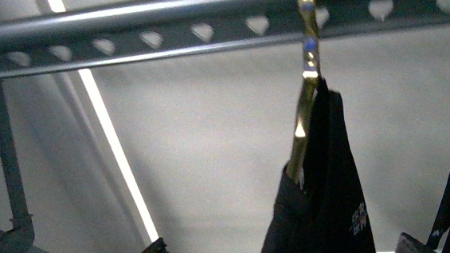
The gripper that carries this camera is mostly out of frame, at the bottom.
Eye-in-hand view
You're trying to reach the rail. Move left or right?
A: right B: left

B

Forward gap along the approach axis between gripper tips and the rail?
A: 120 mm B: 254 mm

B

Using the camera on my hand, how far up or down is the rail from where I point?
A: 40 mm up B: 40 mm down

A

